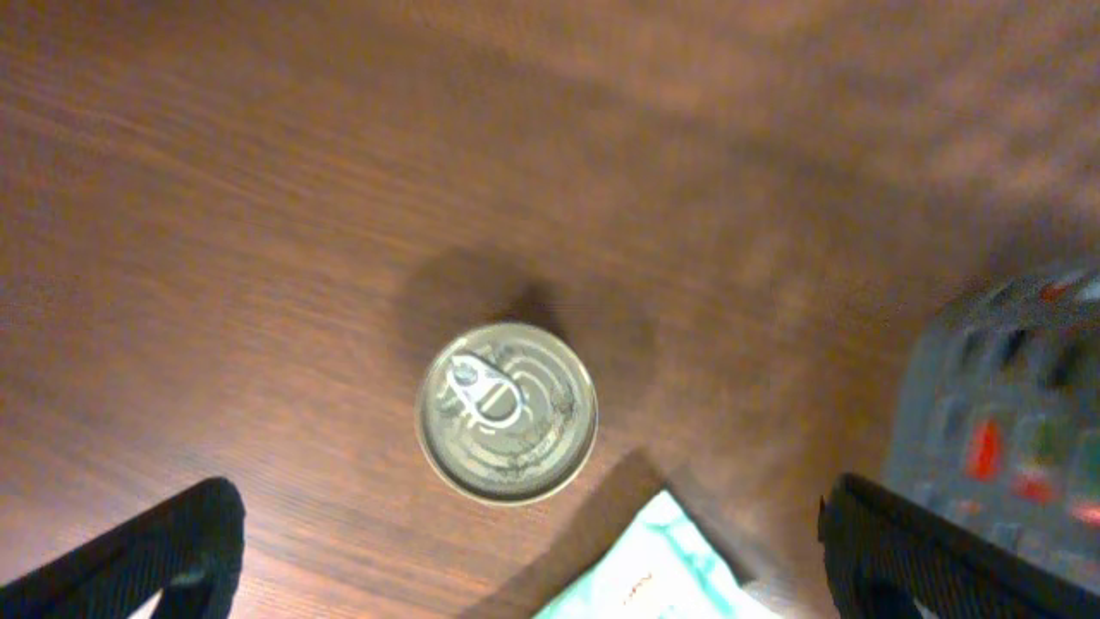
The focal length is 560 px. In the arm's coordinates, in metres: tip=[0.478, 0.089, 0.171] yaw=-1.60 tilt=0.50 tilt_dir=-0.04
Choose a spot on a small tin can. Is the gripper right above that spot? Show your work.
Small tin can: pixel (506, 401)
Going straight down, the gripper lands at: (545, 404)
Offset right in the picture ≈ -0.017 m
Offset up in the picture ≈ 0.002 m
Picture right, in the arm's axes = (cos(yaw), sin(yaw)) = (cos(-1.60), sin(-1.60)) = (-0.029, -1.000)
Picture up, in the arm's axes = (-sin(yaw), cos(yaw)) = (1.000, -0.029)
Move = offset right × picture right + offset up × picture up = -0.017 × (-0.029, -1.000) + 0.002 × (1.000, -0.029) = (0.002, 0.017) m
Target = tip + move = (0.478, 0.089) + (0.002, 0.017) = (0.480, 0.106) m
Distance to move = √(0.002² + 0.017²) = 0.017 m
Lined up (within 0.02 m)? 0.017 < 0.02, so yes
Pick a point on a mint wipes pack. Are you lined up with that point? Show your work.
Mint wipes pack: pixel (662, 576)
Going straight down, the gripper lands at: (545, 404)
Offset right in the picture ≈ 0.052 m
Offset up in the picture ≈ -0.077 m
Picture right, in the arm's axes = (cos(yaw), sin(yaw)) = (cos(-1.60), sin(-1.60)) = (-0.029, -1.000)
Picture up, in the arm's axes = (-sin(yaw), cos(yaw)) = (1.000, -0.029)
Move = offset right × picture right + offset up × picture up = 0.052 × (-0.029, -1.000) + (-0.077) × (1.000, -0.029) = (-0.079, -0.050) m
Target = tip + move = (0.478, 0.089) + (-0.079, -0.050) = (0.399, 0.039) m
Distance to move = √((-0.079)² + (-0.050)²) = 0.093 m
Lined up (within 0.02 m)? 0.093 ≥ 0.02, so no
